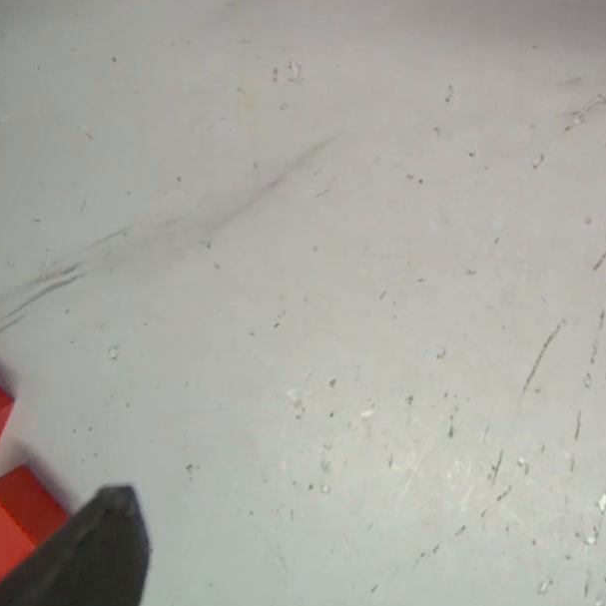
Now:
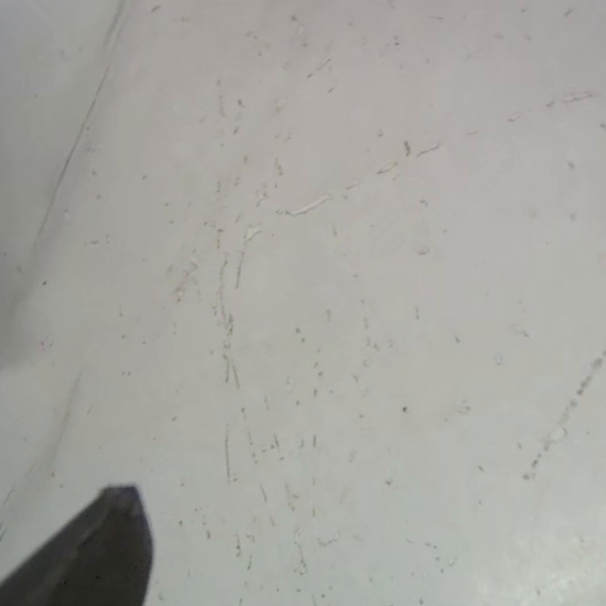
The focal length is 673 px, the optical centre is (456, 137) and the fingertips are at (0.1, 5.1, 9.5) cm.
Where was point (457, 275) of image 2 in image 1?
out of view
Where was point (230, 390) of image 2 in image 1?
[595, 282]
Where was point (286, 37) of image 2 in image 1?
out of view
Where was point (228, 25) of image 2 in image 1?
out of view
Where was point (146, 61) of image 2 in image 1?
out of view
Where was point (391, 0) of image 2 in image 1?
out of view
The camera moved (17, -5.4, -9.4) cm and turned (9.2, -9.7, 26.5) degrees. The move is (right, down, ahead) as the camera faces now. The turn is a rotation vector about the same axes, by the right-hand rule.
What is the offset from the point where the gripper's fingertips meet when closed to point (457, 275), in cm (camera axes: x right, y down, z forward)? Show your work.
Same point in image 1: out of view, so can't triangulate
Depth by eye ≈ 21.4 cm
Right of the camera ≈ 0.0 cm
Down from the camera ≈ 4.1 cm
From the fingertips = (right, down, depth) - fingertips = (0.0, 4.1, 21.4) - (0.1, 5.1, 9.5) = (-0.1, -1.0, 11.9) cm
Between the fingers? no
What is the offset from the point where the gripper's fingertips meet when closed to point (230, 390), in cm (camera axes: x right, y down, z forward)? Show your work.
Same point in image 1: (595, 282)
Lens distortion: small
With the camera's turn undone = (595, 282) rotated by (-9.2, 9.7, -26.5) degrees = (807, 294)
Shift in x = 807 - 230 = 577 px
Pixels from centre = 807 - 456 = 351 px
Depth = (focal length · move right - pixels from centre · move ahead) / shift = (673 · 17 - 351 · (-9.4)) / 577 = (11441 - (-3299.4)) / 577 = 14740.4 / 577 = 25.5 cm
Right of the camera ≈ -8.6 cm
Down from the camera ≈ 8.9 cm
From the fingertips = (right, down, depth) - fingertips = (-8.6, 8.9, 25.5) - (0.1, 5.1, 9.5) = (-8.7, 3.8, 16.0) cm
Between the fingers? no
